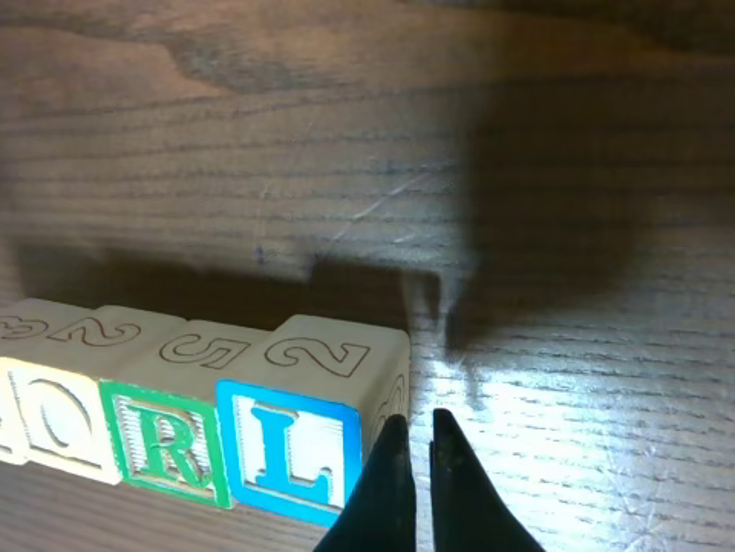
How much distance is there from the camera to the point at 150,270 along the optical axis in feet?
0.437

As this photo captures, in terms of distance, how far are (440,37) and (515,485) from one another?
0.325 feet

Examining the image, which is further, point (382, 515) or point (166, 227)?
point (166, 227)

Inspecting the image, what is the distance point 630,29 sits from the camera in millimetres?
78

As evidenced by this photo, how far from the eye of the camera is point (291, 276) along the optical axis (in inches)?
4.65

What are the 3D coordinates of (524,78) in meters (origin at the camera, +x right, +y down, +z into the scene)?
(0.028, -0.035, 0.086)

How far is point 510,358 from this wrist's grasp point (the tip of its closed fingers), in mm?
31

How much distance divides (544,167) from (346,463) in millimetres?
65

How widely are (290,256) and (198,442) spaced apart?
4.3 cm

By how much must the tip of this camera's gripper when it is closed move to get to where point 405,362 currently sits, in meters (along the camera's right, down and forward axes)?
(0.001, -0.015, 0.014)

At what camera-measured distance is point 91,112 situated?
0.123 meters

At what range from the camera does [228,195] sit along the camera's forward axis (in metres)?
0.117

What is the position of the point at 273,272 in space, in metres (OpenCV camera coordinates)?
(-0.022, -0.001, 0.120)

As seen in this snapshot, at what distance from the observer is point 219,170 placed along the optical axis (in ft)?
0.379

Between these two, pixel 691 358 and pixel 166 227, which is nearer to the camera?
pixel 691 358

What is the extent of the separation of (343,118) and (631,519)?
0.354ft

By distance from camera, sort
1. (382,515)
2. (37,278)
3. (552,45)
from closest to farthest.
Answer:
(382,515) < (552,45) < (37,278)

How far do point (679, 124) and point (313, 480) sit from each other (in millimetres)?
91

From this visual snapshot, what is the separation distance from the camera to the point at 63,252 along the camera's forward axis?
14.2cm

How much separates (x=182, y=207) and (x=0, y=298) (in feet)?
0.262

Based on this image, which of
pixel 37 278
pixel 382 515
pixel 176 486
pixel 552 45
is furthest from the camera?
pixel 37 278

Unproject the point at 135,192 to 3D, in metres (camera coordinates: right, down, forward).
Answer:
(-0.057, -0.021, 0.126)

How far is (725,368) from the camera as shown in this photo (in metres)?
0.089

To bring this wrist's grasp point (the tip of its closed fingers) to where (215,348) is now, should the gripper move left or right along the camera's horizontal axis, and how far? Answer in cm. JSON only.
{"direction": "left", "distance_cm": 4.1}

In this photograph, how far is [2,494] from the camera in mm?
199

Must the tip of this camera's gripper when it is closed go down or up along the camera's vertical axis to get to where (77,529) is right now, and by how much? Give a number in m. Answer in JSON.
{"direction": "down", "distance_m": 0.059}
